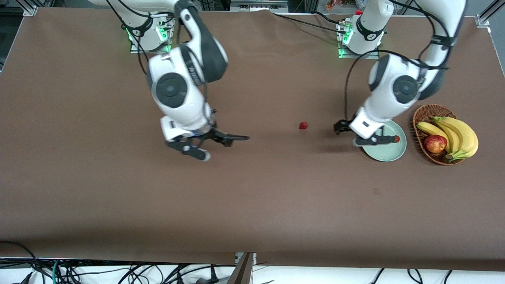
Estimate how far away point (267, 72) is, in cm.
121.2
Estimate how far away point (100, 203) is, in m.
1.023
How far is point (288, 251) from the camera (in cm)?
96.8
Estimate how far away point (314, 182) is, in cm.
105.3
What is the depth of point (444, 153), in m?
1.065
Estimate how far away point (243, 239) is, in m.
0.982
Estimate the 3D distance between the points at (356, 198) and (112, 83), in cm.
119.4
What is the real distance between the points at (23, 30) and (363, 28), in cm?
165.5
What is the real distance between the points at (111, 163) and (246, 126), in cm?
58.8
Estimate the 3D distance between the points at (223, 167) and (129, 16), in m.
0.741
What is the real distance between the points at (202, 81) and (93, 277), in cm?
87.1
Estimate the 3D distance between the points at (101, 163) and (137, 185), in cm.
18.6
